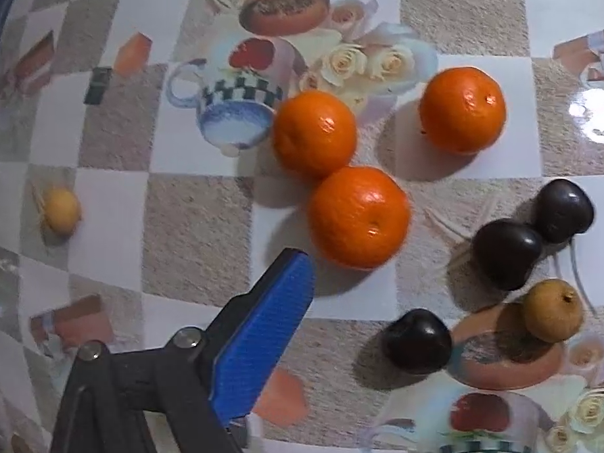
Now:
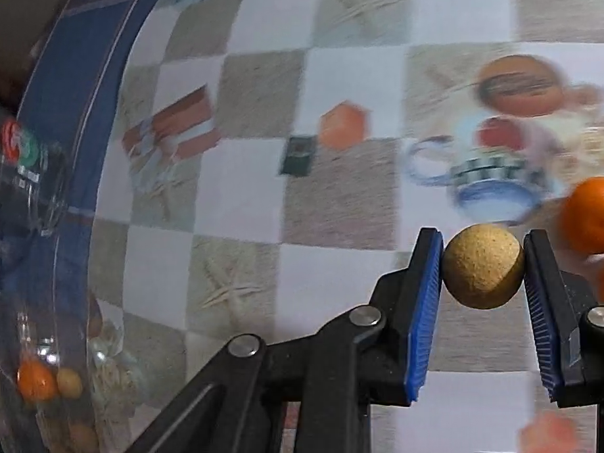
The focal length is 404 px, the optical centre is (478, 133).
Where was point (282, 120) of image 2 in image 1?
[94, 55]
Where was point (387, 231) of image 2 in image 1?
[146, 153]
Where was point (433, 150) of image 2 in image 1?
[190, 72]
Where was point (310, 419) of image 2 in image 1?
on the gripper
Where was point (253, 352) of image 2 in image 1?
on the gripper
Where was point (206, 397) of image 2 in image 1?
on the gripper
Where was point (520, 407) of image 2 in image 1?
hidden
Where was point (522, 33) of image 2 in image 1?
out of view
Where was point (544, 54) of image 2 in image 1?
out of view
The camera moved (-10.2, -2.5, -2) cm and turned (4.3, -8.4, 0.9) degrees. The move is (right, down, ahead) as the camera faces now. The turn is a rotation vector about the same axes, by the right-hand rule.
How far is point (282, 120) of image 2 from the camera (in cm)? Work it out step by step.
In image 1: (94, 55)
Lens distortion: too large to triangulate
Depth by eye ≈ 22.4 cm
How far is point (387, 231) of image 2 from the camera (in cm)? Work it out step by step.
In image 1: (146, 153)
Lens distortion: too large to triangulate
Depth by eye ≈ 20.0 cm
